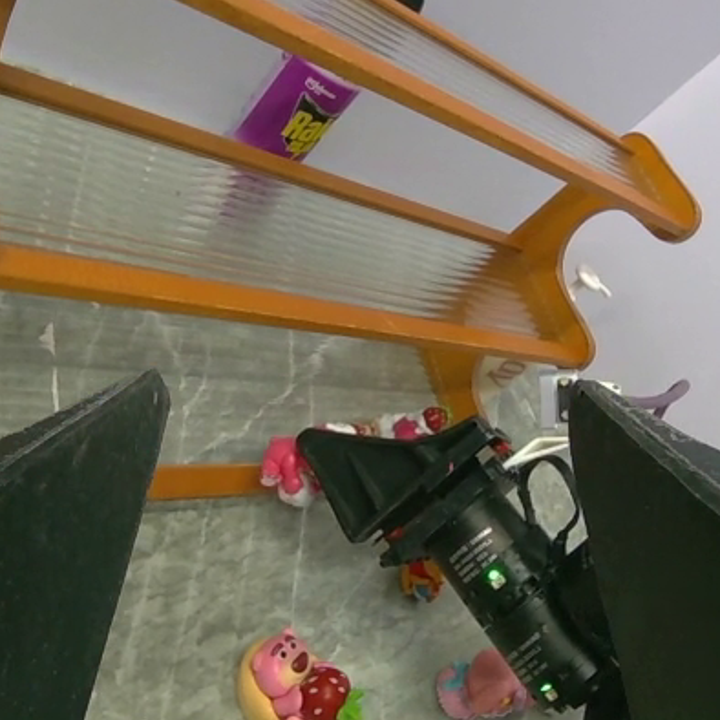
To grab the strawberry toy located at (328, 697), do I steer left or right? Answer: Left.
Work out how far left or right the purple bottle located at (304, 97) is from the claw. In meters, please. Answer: Left 0.066 meters.
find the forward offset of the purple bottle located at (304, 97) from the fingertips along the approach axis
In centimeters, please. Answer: Around 38.4 centimeters.
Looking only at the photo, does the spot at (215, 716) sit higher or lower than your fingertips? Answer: Lower.
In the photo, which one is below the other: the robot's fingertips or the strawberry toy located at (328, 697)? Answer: The strawberry toy located at (328, 697).
